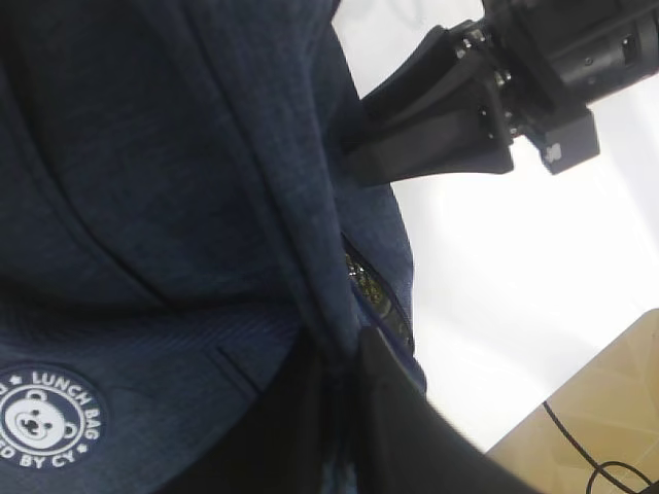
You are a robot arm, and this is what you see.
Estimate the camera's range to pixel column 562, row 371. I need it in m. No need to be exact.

Approximately 0.46m.

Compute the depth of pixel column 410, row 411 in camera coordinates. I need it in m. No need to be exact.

About 0.08m.

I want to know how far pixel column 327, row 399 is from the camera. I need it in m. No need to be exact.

About 0.10m.

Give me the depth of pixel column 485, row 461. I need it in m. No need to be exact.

0.07m from the camera.

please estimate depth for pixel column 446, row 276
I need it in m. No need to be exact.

Maybe 0.40m.

